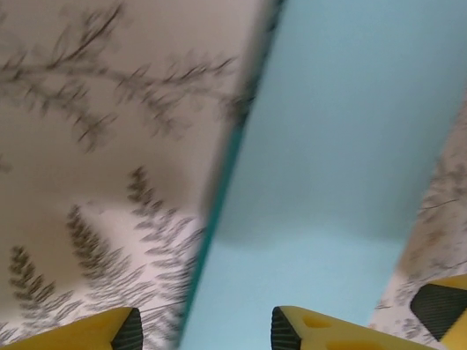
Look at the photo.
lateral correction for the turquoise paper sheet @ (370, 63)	right
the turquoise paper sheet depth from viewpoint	11.9 cm
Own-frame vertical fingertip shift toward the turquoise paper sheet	up
